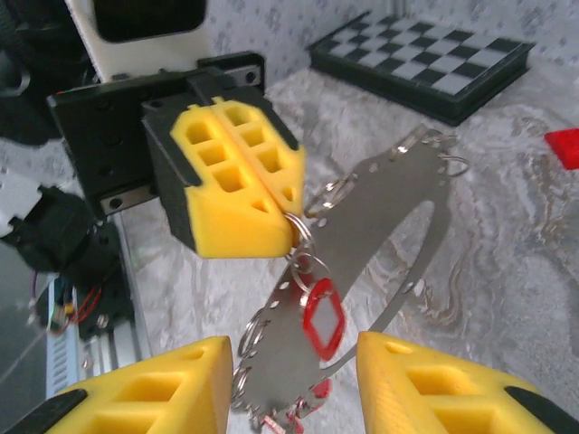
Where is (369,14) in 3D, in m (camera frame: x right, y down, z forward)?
(0.167, -0.430, 0.741)

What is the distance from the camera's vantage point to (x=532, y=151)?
45.1 centimetres

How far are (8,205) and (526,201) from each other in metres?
0.575

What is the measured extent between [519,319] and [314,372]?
0.831ft

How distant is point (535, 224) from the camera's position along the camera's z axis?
1.264 feet

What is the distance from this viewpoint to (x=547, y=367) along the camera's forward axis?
29.9cm

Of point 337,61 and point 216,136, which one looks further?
point 337,61

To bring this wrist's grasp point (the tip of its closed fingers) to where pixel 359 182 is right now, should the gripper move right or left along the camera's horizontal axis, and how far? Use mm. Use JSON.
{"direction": "right", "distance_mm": 24}

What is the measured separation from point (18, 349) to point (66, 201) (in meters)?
0.219

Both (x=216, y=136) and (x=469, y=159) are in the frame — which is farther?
(x=469, y=159)

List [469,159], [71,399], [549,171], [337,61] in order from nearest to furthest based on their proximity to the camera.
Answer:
1. [71,399]
2. [549,171]
3. [469,159]
4. [337,61]

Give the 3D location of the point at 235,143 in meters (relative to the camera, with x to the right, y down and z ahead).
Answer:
(-0.021, -0.028, 0.133)

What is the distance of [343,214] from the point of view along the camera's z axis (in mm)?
133

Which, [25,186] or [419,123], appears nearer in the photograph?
[25,186]

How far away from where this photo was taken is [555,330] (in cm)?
31.5

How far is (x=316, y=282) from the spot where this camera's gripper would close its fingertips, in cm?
4.2

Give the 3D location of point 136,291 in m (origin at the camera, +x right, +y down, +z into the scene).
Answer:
(-0.208, 0.100, 0.473)

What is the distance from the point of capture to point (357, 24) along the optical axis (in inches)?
28.47

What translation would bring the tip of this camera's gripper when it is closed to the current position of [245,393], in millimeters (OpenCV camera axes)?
(-22, 46, 68)

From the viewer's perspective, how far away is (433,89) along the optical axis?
1.704 feet

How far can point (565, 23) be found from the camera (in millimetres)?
537

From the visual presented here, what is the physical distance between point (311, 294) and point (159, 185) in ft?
0.251

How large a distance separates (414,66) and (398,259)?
34.7cm

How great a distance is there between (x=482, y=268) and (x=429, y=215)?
0.292 ft

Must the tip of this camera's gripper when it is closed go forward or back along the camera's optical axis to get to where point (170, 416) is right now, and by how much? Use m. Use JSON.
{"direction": "back", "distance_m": 0.036}

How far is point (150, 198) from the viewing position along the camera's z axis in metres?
0.181

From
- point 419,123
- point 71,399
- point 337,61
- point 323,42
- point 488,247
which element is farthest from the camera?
point 323,42
